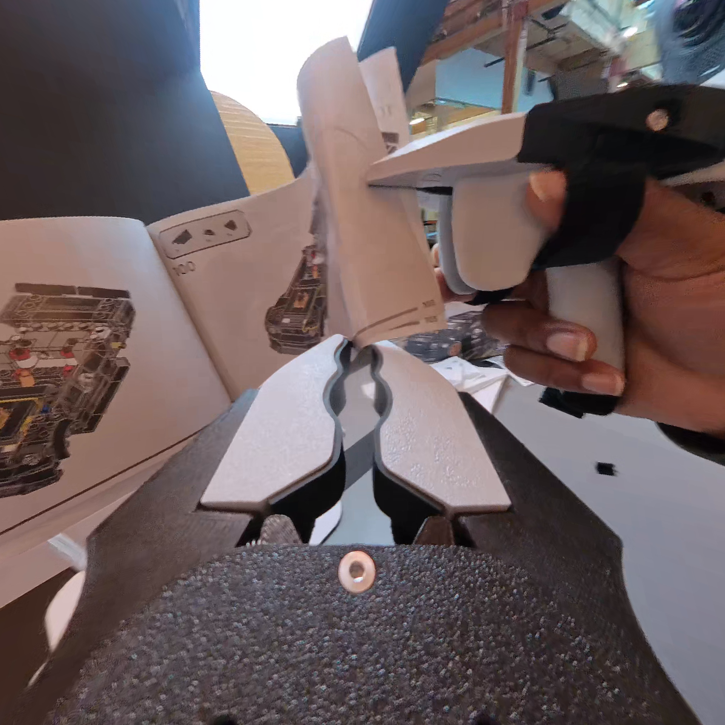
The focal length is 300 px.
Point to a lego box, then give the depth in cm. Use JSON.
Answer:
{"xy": [443, 345], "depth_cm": 53.6}

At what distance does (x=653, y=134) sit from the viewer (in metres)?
0.09

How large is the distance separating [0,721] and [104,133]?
1.265ft

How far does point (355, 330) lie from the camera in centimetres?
13.0

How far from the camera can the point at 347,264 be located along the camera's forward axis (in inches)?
5.02

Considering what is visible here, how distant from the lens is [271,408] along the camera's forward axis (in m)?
0.09

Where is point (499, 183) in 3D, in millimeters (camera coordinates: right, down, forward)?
(49, -65, 110)

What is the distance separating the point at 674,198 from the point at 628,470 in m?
0.33

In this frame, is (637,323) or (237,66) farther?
(237,66)

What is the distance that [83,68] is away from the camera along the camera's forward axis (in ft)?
0.56

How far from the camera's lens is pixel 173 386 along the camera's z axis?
0.17 m

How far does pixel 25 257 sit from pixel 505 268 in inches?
7.95

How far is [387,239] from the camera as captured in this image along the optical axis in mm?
126

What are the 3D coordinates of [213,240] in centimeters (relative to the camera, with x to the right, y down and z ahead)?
(-9.2, -7.6, 18.9)

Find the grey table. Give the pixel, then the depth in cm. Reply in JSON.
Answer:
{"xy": [627, 510], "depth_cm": 28.5}

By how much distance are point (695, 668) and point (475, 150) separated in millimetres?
327

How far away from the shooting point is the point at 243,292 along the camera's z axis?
0.652 ft

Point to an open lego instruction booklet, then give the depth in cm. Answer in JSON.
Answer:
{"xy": [98, 313], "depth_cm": 14.9}

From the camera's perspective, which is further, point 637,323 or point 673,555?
point 673,555

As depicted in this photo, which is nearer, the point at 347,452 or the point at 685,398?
the point at 685,398
